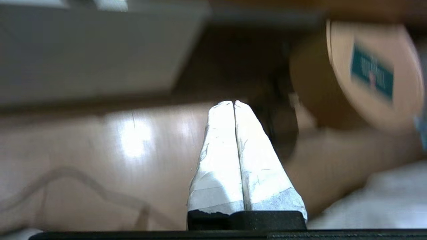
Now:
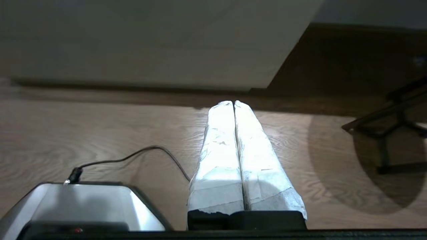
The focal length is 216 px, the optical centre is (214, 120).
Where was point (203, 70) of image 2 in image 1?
[97, 83]
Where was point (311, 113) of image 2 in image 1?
[212, 102]
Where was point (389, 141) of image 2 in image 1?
[272, 115]
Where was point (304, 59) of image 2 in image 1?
[198, 52]
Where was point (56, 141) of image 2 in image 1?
out of view
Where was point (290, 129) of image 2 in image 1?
[196, 121]
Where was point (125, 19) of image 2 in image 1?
out of view
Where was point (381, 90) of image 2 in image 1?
[263, 73]
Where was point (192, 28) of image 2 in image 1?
[72, 50]
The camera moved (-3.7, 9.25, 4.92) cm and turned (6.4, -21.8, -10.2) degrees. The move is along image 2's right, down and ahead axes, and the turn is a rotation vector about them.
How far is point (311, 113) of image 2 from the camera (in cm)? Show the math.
Same point in image 1: (212, 102)
Lens distortion: small
Without the rotation = (212, 102) rotated by (-6.4, 21.8, 10.2) degrees = (299, 134)
Disparity in y = 134 − 113 = 21 px
Pixels from centre = 134 − 120 = 14 px
Depth = (focal length × move down − pixels from centre × move ahead) / disparity = (216 × 9.25 − 14 × 4.92) / 21 = (1998 − 68.88) / 21 = 1929.12 / 21 = 91.9 cm
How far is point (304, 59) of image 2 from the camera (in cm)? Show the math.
Same point in image 1: (198, 52)
Lens distortion: small
Without the rotation = (198, 52) rotated by (-6.4, 21.8, 10.2) degrees = (292, 81)
Disparity in y = 81 − 59 = 22 px
Pixels from centre = 81 − 120 = -39 px
Depth = (focal length × move down − pixels from centre × move ahead) / disparity = (216 × 9.25 − (-39) × 4.92) / 22 = (1998 − (-191.88)) / 22 = 2189.88 / 22 = 99.5 cm
